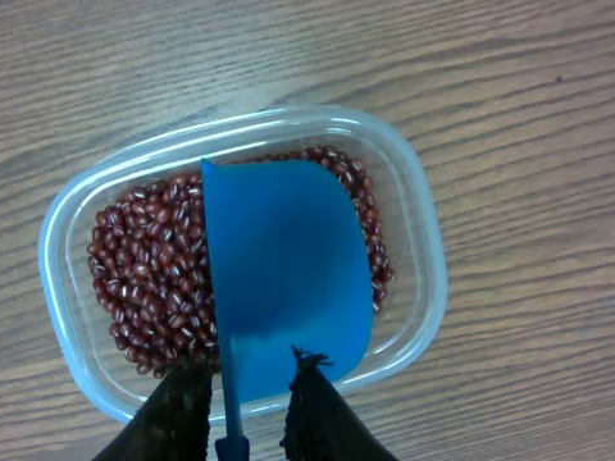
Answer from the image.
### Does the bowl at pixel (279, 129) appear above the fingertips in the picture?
yes

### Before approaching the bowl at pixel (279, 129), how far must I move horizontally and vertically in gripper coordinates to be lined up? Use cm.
right: 0.9 cm / up: 3.8 cm

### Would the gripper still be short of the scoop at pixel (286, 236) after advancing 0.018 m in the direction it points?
yes

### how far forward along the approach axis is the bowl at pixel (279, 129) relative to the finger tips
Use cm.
9.5 cm

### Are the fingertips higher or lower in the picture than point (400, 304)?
lower

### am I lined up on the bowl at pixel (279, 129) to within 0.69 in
no

